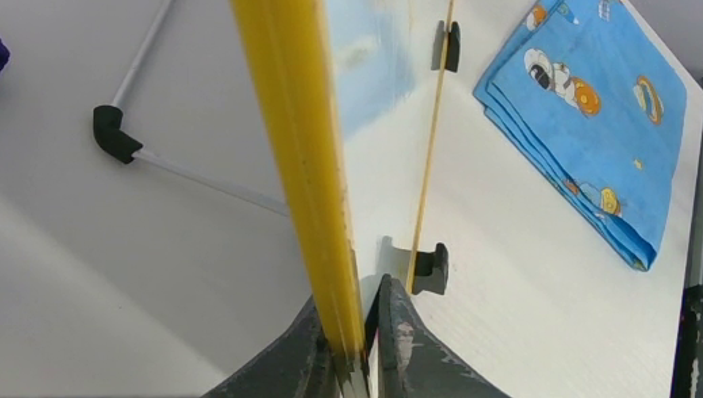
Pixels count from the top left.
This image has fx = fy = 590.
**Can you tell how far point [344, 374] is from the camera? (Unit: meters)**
0.114

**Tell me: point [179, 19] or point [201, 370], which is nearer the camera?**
point [201, 370]

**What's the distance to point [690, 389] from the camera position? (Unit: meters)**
0.398

